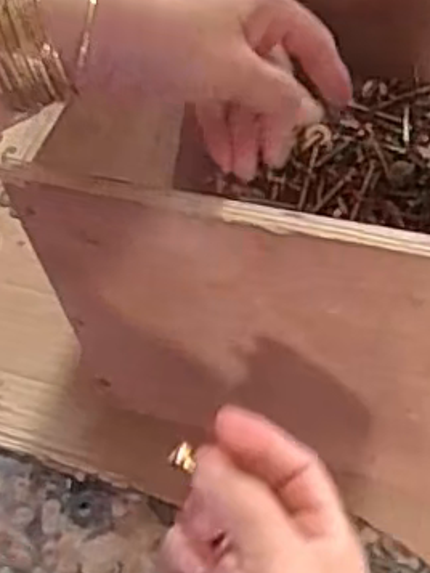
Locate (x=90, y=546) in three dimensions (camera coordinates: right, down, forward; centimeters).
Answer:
(-7.7, 16.0, 56.5)

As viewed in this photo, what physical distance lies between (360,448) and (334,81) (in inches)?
7.95

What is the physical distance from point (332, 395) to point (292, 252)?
12.2cm

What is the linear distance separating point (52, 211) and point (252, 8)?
0.135 metres

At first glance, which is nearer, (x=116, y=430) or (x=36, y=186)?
(x=36, y=186)

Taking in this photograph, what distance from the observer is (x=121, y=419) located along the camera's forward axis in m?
0.601

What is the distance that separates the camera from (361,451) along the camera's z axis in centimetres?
50.3

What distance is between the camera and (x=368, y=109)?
2.163 feet

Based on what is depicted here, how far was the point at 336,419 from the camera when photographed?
0.494m

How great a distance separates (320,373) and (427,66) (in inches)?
13.04

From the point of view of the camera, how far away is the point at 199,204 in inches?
15.33

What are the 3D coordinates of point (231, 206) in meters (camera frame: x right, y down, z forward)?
(0.007, -0.035, 0.388)

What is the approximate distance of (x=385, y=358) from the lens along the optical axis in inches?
17.16

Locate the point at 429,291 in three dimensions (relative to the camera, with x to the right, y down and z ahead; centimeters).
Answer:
(9.1, 0.2, 37.9)

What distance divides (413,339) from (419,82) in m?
0.348

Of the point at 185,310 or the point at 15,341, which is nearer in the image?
the point at 185,310

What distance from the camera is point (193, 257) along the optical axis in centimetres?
42.0

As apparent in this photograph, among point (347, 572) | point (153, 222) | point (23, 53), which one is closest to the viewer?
point (347, 572)

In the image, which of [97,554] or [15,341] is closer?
[97,554]

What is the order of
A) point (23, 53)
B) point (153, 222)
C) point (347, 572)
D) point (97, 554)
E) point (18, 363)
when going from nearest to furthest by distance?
point (347, 572)
point (23, 53)
point (153, 222)
point (97, 554)
point (18, 363)

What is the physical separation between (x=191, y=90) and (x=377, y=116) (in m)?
0.289

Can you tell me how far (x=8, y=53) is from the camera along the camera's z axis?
0.368 m

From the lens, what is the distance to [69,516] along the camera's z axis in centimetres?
58.2
